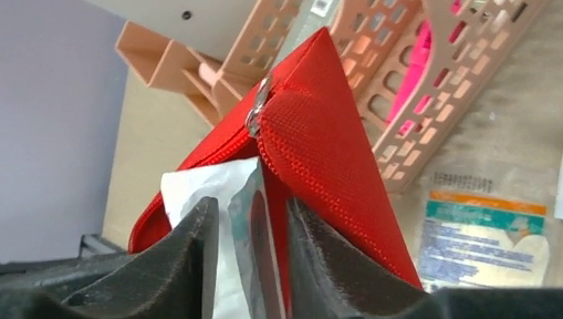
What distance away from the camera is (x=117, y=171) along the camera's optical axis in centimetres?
65.7

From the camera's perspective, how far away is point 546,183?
336 mm

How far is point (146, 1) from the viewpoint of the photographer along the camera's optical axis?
14.97 inches

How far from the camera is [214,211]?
134 mm

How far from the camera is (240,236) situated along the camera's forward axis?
144mm

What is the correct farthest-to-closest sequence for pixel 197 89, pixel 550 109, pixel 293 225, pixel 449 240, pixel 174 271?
pixel 197 89 → pixel 449 240 → pixel 550 109 → pixel 293 225 → pixel 174 271

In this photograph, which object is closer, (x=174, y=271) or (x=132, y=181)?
(x=174, y=271)

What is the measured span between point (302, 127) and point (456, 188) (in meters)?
0.258

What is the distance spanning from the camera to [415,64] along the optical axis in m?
0.384

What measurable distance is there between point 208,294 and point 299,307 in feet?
0.078

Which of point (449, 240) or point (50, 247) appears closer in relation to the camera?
point (449, 240)

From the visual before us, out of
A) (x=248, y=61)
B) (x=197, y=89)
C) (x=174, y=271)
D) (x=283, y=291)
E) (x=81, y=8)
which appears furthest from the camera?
(x=81, y=8)

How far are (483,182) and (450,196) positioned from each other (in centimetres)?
2.6

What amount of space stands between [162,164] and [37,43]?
0.215m

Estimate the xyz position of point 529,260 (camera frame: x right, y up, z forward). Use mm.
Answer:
(167, -69, 333)

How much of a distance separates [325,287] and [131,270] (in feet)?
0.120

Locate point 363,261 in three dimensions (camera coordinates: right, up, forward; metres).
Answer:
(0.016, -0.020, 0.095)

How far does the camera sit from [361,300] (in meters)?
0.074

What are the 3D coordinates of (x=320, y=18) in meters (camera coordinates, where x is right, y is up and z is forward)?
(0.031, 0.114, 0.390)

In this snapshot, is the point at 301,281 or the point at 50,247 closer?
the point at 301,281

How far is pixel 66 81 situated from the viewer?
61.6 cm

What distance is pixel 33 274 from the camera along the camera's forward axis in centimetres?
16.9

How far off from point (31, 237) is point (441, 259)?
1.709ft
